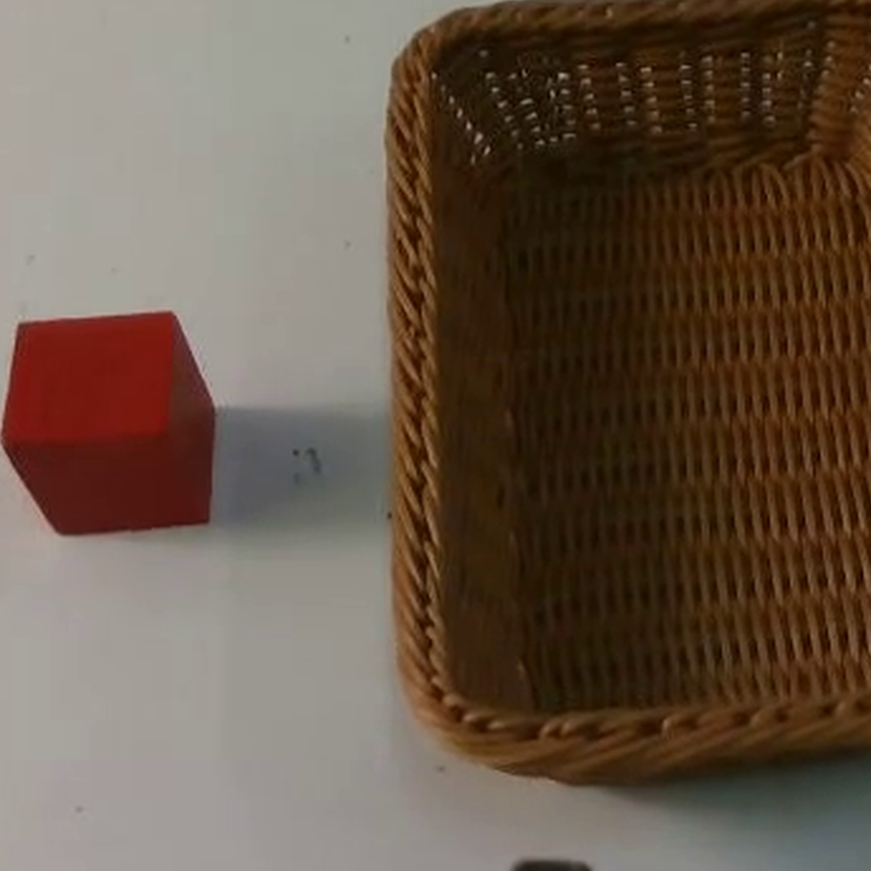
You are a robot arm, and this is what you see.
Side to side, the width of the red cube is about 7.0 cm.
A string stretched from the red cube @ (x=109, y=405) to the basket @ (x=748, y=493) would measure 20.3 cm.
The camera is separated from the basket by 51.1 cm.
